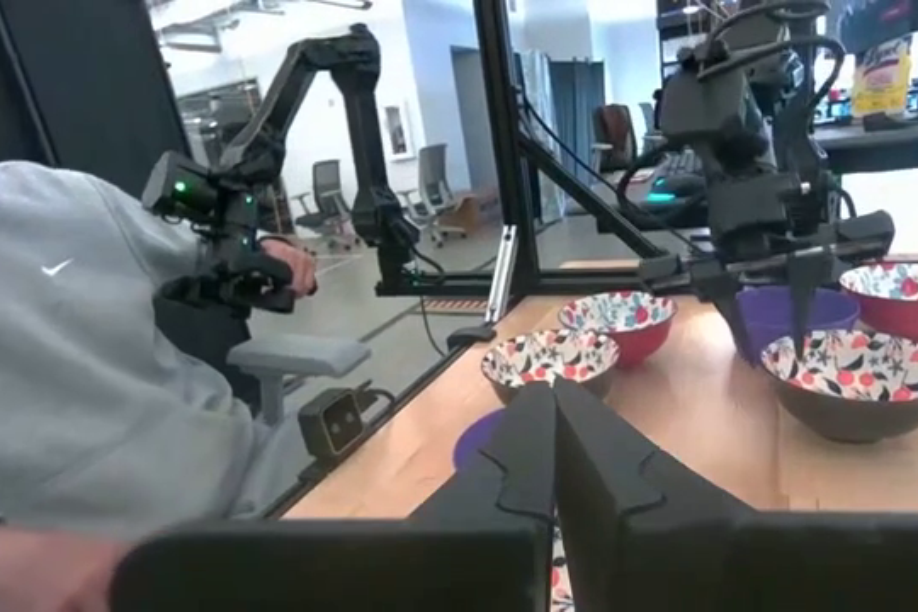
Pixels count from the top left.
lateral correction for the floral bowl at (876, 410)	right
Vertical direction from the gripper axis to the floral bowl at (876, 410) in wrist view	down
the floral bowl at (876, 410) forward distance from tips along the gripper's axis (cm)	21.4
